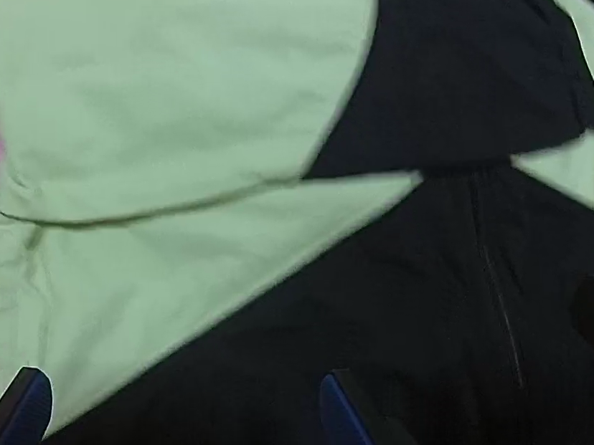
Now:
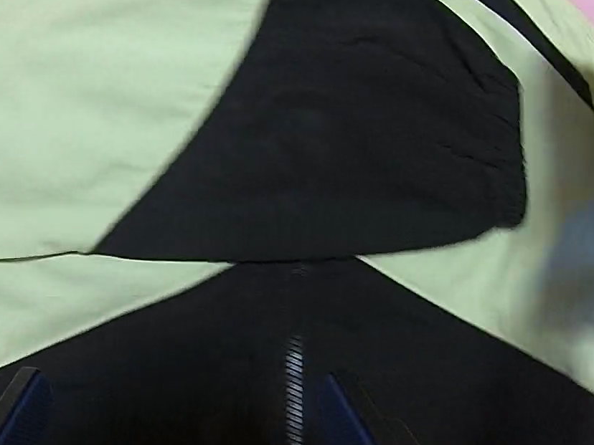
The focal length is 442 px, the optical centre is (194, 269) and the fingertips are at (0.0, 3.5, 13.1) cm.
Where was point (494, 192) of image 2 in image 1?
[579, 100]
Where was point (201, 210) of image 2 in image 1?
[386, 129]
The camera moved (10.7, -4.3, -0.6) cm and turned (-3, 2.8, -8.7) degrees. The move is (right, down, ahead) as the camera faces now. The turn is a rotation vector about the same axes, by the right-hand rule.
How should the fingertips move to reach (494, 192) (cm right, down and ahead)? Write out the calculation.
In image 1: (579, 100)
Lens distortion: too large to triangulate
Depth by eye ≈ 23.6 cm
Right of the camera ≈ 19.5 cm
Down from the camera ≈ -5.0 cm
From the fingertips = (right, down, depth) − fingertips = (19.5, -5.0, 23.6) − (0.0, 3.5, 13.1) = (19.5, -8.5, 10.5) cm
Between the fingers? no
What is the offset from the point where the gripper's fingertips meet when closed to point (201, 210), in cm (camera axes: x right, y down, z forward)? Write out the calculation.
In image 1: (386, 129)
Lens distortion: too large to triangulate
Depth by eye ≈ 23.5 cm
Right of the camera = (x − centre x) × depth / focal length = (201 − 194) × 23.5 / 442 = 0.4 cm
Down from the camera = (y − centre y) × depth / focal length = (210 − 269) × 23.5 / 442 = -3.1 cm
From the fingertips = (right, down, depth) − fingertips = (0.4, -3.1, 23.5) − (0.0, 3.5, 13.1) = (0.4, -6.6, 10.4) cm
Between the fingers? no
